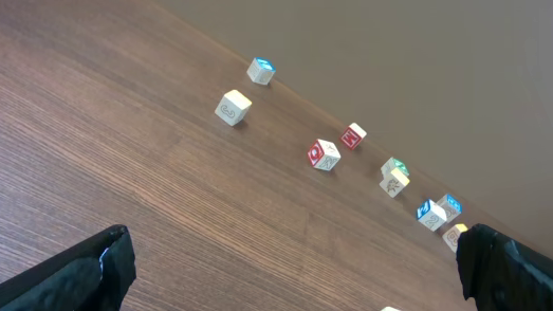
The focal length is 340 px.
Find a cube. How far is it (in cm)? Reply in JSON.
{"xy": [234, 105], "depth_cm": 42.3}
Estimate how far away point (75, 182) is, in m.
0.258
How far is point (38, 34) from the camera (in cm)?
36.0
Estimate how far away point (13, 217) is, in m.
0.216
